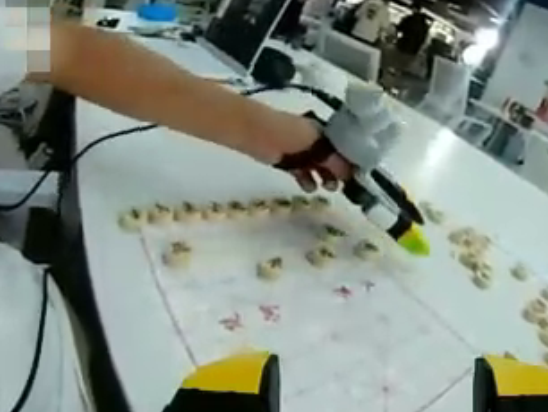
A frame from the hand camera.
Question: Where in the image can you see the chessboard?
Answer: (333, 350)

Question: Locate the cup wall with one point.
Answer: I don't see any cup wall in this image.

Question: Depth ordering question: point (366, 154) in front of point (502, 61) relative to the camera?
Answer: yes

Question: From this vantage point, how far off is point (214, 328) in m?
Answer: 0.290 meters

